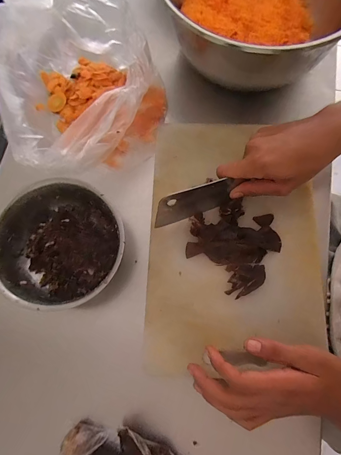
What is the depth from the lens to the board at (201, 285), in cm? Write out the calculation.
Edges: (183, 124), (183, 375)
Actual size parallel to the image plane: about 34.5 cm
Size in the image = 375 - 124 = 251 px
Focal length: about 260 px
Distance = focal length * actual size / size in the image = 260 * 34.5 / 251 = 35.7 cm
